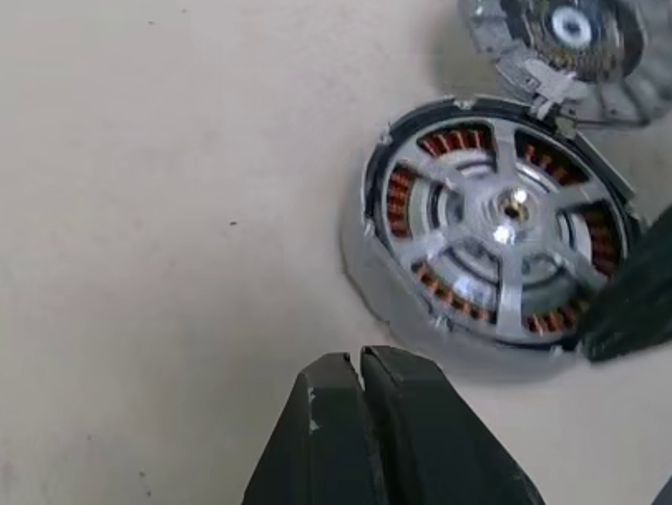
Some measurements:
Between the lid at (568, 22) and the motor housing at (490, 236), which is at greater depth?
lid

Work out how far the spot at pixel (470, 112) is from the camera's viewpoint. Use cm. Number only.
20.3

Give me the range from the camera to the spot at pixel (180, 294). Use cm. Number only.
17.2

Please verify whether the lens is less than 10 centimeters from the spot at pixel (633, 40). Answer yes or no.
No

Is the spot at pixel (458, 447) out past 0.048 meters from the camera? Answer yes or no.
Yes

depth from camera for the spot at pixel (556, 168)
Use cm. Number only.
20.2

